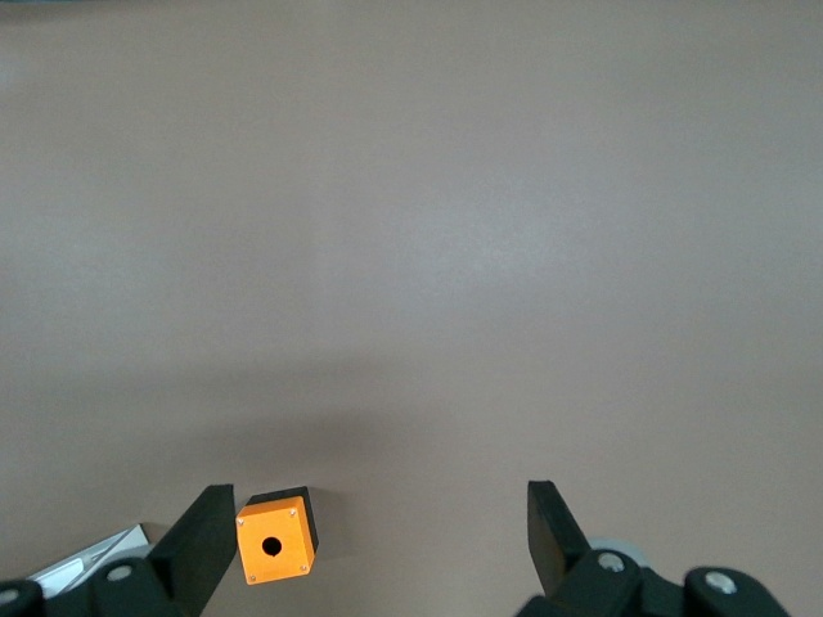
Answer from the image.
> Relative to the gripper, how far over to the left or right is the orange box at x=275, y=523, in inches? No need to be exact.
6 inches left
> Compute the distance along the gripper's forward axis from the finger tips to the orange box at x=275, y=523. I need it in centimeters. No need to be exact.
36 centimeters
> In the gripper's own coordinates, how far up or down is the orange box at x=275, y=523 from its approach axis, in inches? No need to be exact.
9 inches down
